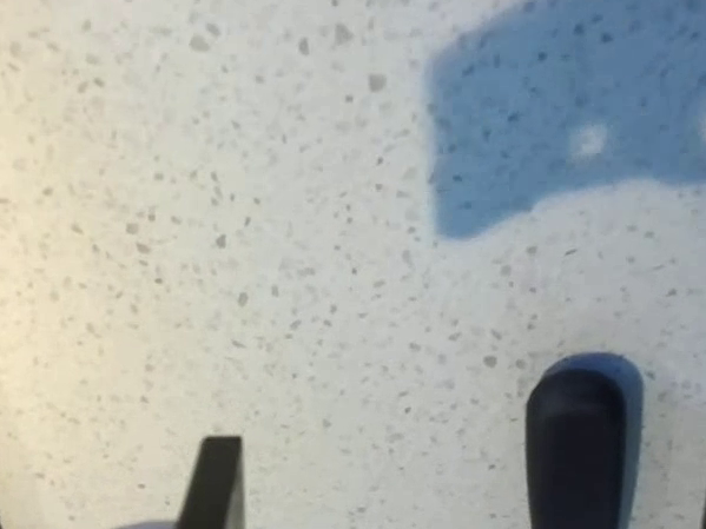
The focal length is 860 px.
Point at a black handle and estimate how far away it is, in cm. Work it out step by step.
Pixel: (576, 403)
Edge pixels: (531, 507), (621, 508)
Apparent span = √((621 − 531)² + (508 − 507)²) = 90 px
True span ≈ 2.8 cm
Depth = focal length × true span ÷ apparent span = 860 × 2.8 ÷ 90 = 26.8 cm
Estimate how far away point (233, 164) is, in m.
0.23
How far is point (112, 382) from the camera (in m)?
0.28
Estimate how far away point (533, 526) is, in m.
0.28
